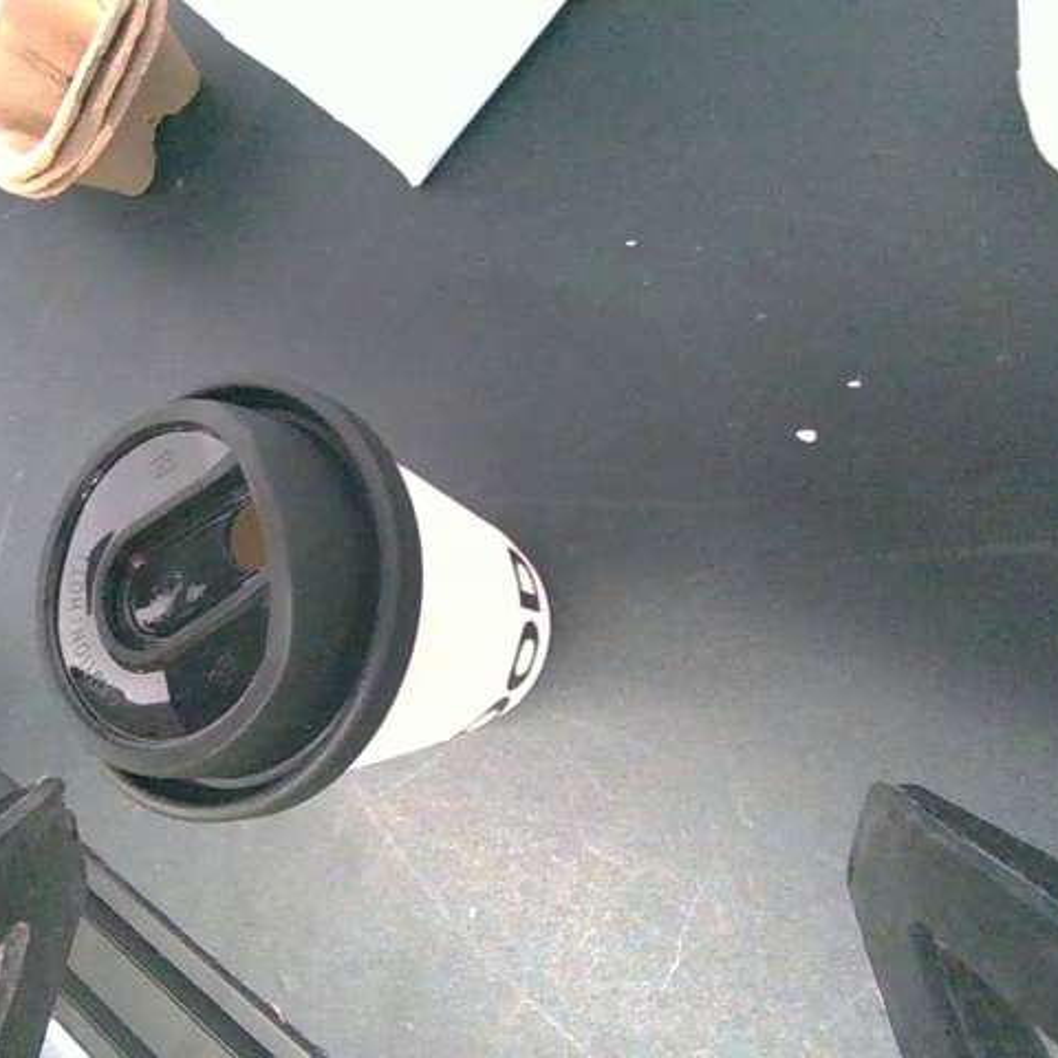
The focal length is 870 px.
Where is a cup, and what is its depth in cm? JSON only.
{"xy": [276, 616], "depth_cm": 14.4}
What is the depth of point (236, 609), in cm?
15.1
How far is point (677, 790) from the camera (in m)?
0.227
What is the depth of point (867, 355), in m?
0.222
